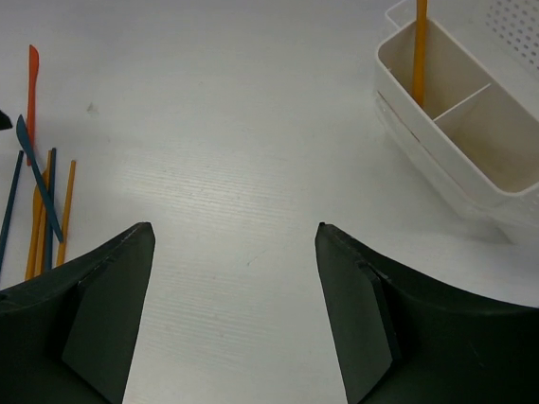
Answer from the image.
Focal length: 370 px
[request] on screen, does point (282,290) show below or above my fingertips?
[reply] Below.
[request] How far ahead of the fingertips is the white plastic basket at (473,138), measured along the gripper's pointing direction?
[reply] About 12.1 centimeters.
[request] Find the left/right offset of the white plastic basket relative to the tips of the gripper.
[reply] Right by 17.7 centimeters.
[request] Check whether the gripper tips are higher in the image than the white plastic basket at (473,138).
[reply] No.
